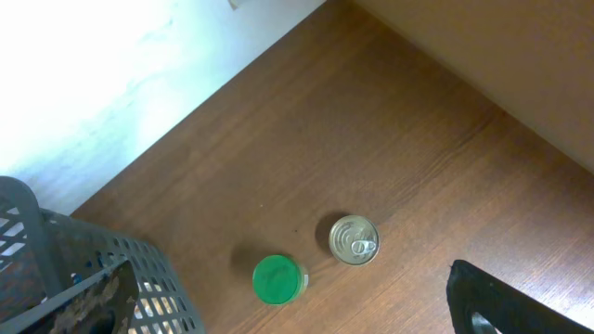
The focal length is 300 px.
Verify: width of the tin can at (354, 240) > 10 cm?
no
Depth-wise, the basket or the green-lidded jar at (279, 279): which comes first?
Pretty sure it's the basket.
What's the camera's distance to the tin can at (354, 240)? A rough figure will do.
Its depth is about 46 cm.
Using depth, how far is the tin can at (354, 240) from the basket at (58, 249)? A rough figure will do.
I get 36 cm.
